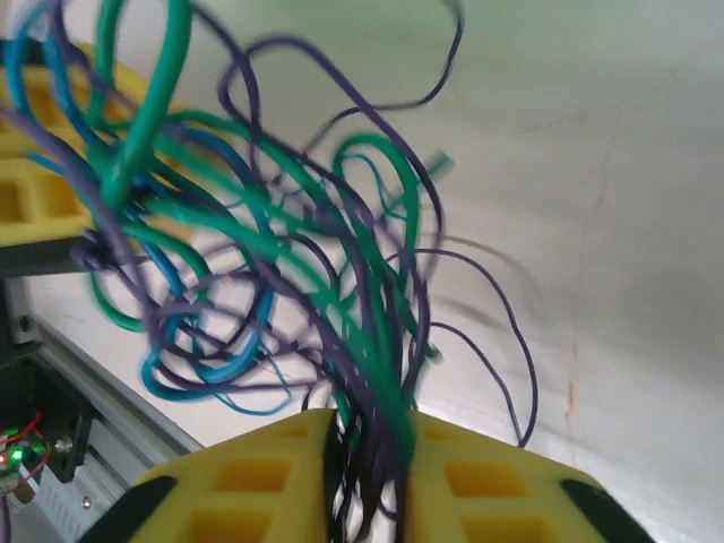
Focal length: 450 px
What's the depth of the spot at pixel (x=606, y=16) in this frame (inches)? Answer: 6.7 in.
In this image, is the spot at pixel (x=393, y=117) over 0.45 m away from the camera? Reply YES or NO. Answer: NO.
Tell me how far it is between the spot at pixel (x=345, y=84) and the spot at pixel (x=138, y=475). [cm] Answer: 30.4 cm.
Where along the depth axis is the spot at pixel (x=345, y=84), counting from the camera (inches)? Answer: 9.2 in.
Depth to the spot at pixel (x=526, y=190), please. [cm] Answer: 18.2 cm.
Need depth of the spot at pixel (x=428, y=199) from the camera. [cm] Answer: 20.7 cm.
